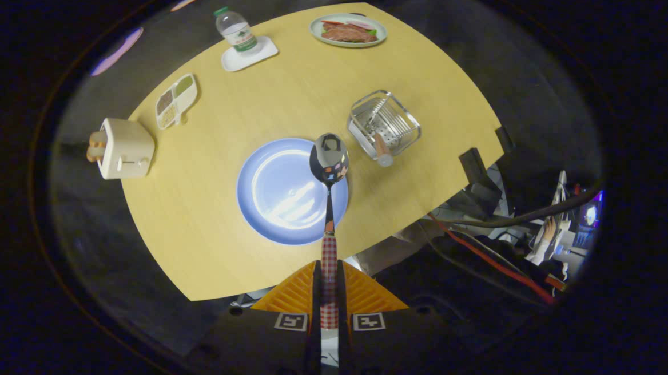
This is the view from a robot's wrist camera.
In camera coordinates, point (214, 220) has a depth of 32.6 centimetres.
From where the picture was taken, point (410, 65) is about 33.5 centimetres away.
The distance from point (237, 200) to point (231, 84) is 30.6 centimetres.
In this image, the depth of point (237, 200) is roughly 29.7 centimetres.
